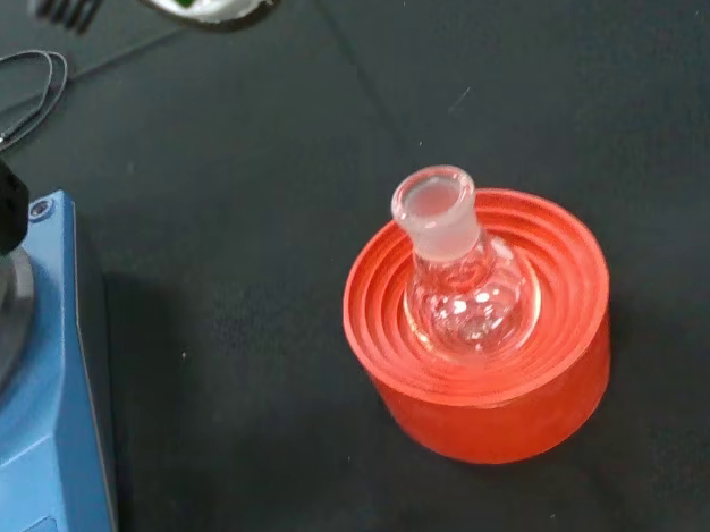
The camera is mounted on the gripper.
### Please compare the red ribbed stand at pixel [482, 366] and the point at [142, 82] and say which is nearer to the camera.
the red ribbed stand at pixel [482, 366]

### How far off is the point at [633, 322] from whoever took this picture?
27.5 centimeters

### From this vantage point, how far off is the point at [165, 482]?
29.3 centimeters

